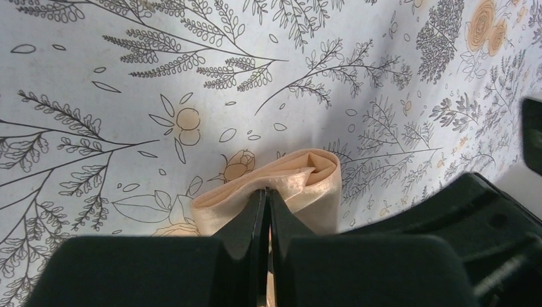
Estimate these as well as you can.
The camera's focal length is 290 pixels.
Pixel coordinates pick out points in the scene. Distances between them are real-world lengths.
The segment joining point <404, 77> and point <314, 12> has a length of 10 cm.
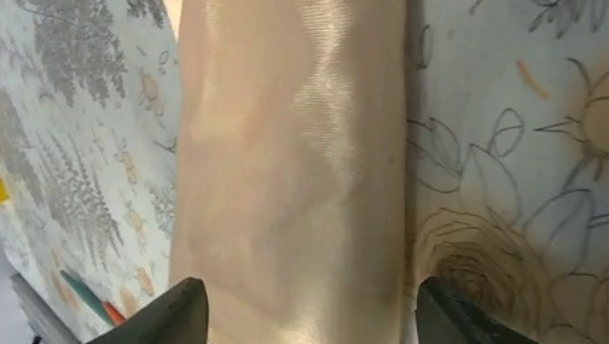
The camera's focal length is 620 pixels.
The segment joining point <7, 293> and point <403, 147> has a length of 83 cm.
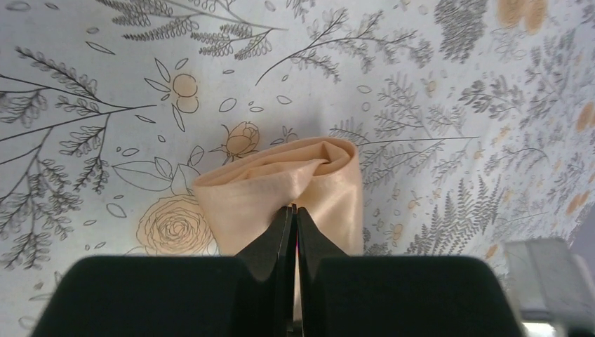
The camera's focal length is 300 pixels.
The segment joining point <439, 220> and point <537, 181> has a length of 19 cm.
